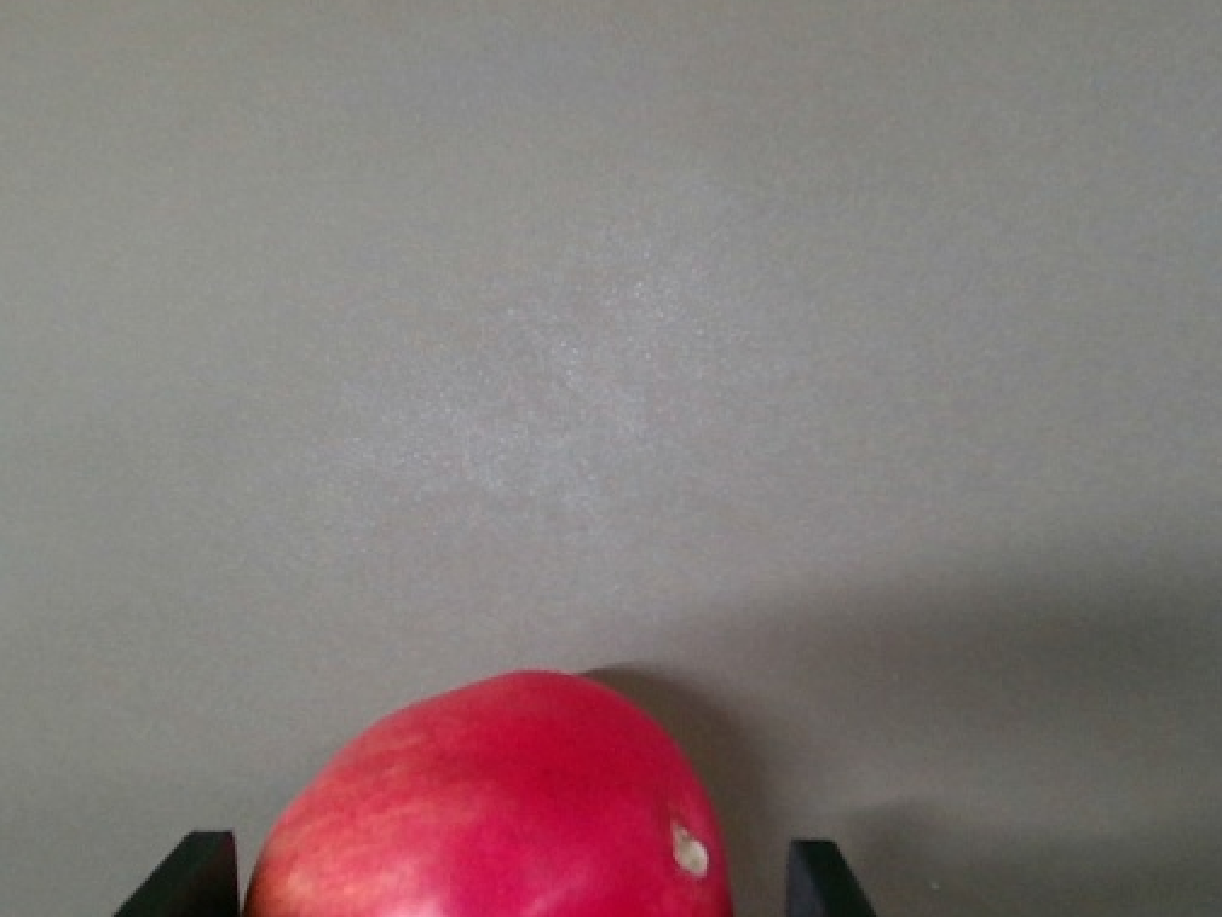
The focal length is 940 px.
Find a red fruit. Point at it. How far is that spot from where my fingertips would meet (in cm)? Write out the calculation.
Where the fingertips would meet: pixel (520, 860), depth ~ 16.4 cm
Red fruit: pixel (487, 913), depth ~ 11.7 cm
Forward = object depth - fingertip depth = 11.7 - 16.4 = -4.7 cm
Right of the fingertips ~ -0.1 cm
Down from the fingertips ~ -1.0 cm
Distance = sqrt(forward**2 + right**2 + down**2) = sqrt((-4.7)**2 + (-0.1)**2 + (-1.0)**2) = 4.8 cm
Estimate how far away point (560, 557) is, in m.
0.19
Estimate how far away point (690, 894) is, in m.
0.13
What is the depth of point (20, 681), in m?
0.22
